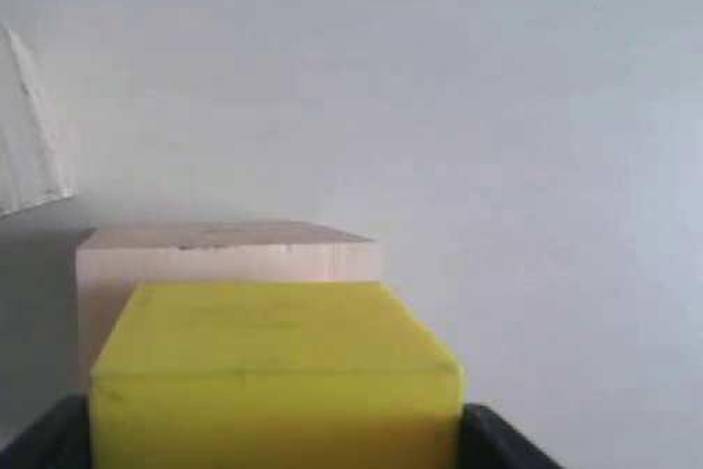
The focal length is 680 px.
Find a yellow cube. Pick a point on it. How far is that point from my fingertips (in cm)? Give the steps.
Where the fingertips would meet: pixel (286, 450), depth ≈ 12.0 cm
Yellow cube: pixel (274, 420), depth ≈ 10.6 cm
Forward = object depth - fingertip depth = 10.6 - 12.0 = -1.4 cm
Right of the fingertips ≈ -0.2 cm
Down from the fingertips ≈ -0.8 cm
Distance = √(forward² + right² + down²) = √((-1.4)² + (-0.2)² + (-0.8)²) = 1.6 cm
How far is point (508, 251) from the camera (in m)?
0.273
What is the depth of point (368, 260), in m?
0.181
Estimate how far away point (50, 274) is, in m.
0.245
